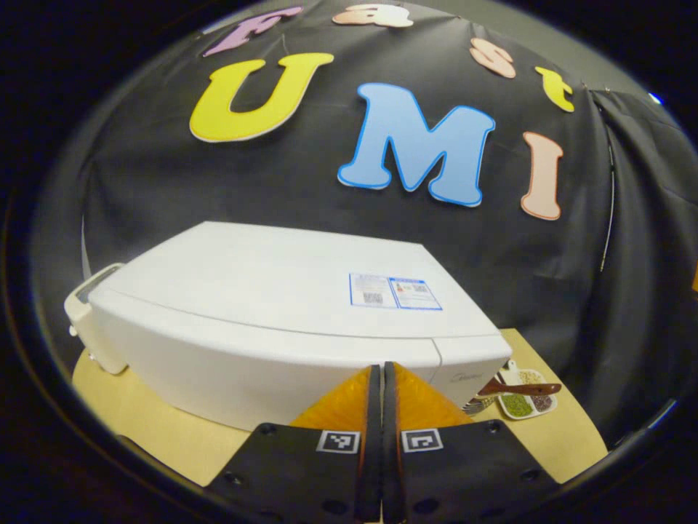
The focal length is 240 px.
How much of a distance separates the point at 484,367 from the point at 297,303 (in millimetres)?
177

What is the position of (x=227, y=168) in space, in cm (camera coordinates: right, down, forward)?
(-28.3, -23.8, 43.7)

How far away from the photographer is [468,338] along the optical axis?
0.17 metres

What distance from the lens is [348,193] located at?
49.4cm

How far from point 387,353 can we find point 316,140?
0.48m

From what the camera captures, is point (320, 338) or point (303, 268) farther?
point (303, 268)

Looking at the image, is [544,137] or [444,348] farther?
[544,137]

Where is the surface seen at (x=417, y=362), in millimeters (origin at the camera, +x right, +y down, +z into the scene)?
(47, 82, 146)

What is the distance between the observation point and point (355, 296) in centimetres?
21.5

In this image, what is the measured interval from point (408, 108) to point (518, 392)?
67.5 cm

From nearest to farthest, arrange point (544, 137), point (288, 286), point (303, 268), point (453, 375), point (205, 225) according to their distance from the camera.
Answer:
point (453, 375) → point (288, 286) → point (303, 268) → point (205, 225) → point (544, 137)

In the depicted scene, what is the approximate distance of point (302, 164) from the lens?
1.507 ft

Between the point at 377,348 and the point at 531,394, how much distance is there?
27.9 centimetres

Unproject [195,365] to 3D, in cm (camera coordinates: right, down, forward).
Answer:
(-13.5, 9.7, 14.7)

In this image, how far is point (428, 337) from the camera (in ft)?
0.56

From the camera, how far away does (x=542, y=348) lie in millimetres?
635

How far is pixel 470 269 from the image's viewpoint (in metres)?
0.57

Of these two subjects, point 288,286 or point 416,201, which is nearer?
point 288,286

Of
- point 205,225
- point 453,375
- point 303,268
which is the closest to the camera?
point 453,375

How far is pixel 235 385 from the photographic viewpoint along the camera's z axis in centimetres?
15.5

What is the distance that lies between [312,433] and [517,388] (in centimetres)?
34.9

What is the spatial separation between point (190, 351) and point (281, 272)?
5.19 inches

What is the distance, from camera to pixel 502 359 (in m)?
0.16
